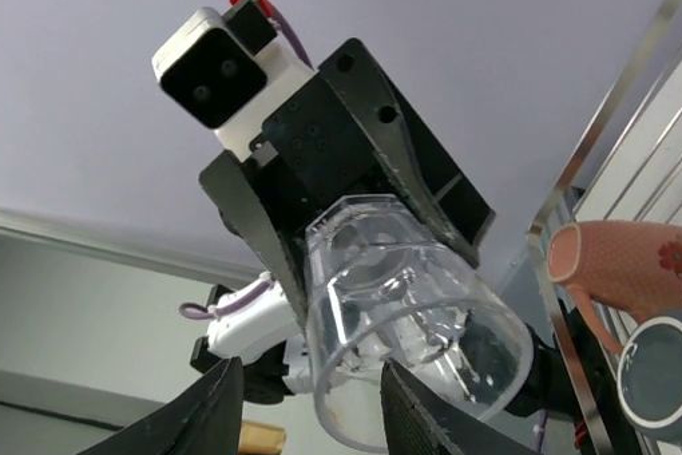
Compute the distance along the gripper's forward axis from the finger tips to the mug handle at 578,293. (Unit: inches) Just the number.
7.3

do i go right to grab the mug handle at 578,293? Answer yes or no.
yes

